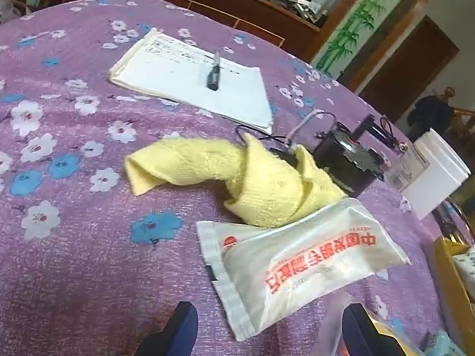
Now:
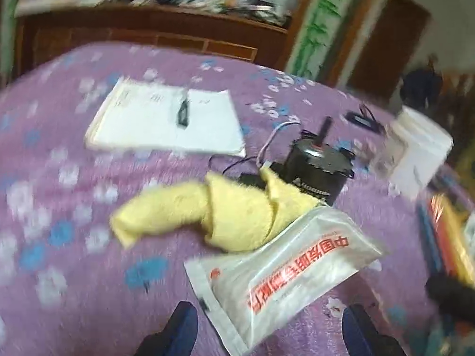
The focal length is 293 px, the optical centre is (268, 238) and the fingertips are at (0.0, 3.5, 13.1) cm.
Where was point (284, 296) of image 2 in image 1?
[301, 282]
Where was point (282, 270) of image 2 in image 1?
[306, 253]
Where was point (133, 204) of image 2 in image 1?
[154, 149]
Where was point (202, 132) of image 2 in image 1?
[231, 99]
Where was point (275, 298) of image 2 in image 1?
[293, 282]
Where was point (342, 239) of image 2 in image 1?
[369, 236]
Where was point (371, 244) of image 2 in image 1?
[395, 249]
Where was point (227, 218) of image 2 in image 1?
[258, 186]
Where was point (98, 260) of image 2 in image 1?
[101, 203]
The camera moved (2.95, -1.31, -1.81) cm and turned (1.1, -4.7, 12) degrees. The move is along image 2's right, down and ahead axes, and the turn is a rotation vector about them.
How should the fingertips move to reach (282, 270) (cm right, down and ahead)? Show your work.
Same point in image 1: (306, 253)
Lens distortion: small
Without the rotation = (306, 253) rotated by (-1.1, 4.7, -12) degrees = (334, 248)
Shift in x = 334 - 282 = 52 px
Pixels from centre = 334 - 268 = 66 px
Depth = (focal length * move right - pixels from centre * move ahead) / shift = (293 * 2.95 - 66 * (-1.81)) / 52 = (864.35 - (-119.46)) / 52 = 983.81 / 52 = 18.9 cm
Right of the camera = (x - centre x) * depth / focal length = (282 - 268) * 18.9 / 293 = 0.9 cm
Down from the camera = (y - centre y) * depth / focal length = (270 - 238) * 18.9 / 293 = 2.1 cm
Offset = (right, down, depth) - fingertips = (0.9, 2.1, 18.9) - (0.0, 3.5, 13.1) = (0.9, -1.4, 5.8) cm
Between the fingers? no
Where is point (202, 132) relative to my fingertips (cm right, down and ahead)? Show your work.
Same point in image 1: (231, 99)
Lens distortion: large, but it has little effect on this depth
Without the rotation = (231, 99) rotated by (-1.1, 4.7, -12) degrees = (228, 115)
Shift in x = 228 - 202 = 26 px
Pixels from centre = 228 - 268 = -40 px
Depth = (focal length * move right - pixels from centre * move ahead) / shift = (293 * 2.95 - (-40) * (-1.81)) / 26 = (864.35 - 72.4) / 26 = 791.95 / 26 = 30.5 cm
Right of the camera ≈ -7.3 cm
Down from the camera ≈ -11.8 cm
Offset = (right, down, depth) - fingertips = (-7.3, -11.8, 30.5) - (0.0, 3.5, 13.1) = (-7.3, -15.3, 17.4) cm
Between the fingers? no
